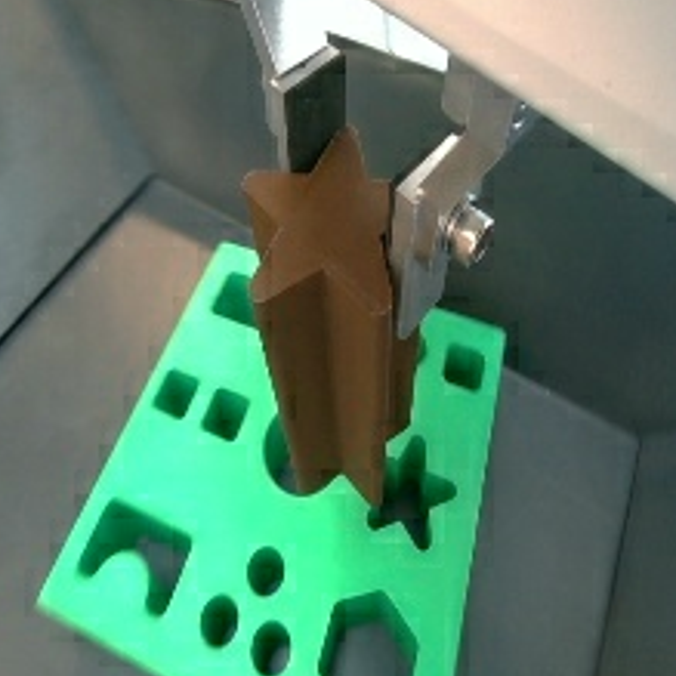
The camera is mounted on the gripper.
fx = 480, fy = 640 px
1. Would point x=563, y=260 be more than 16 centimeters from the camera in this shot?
yep
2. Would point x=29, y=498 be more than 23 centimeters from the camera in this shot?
yep
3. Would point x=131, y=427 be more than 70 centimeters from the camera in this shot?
nope
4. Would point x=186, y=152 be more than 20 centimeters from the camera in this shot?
yep
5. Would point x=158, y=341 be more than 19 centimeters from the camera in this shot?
yep
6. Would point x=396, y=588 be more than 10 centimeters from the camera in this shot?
yep
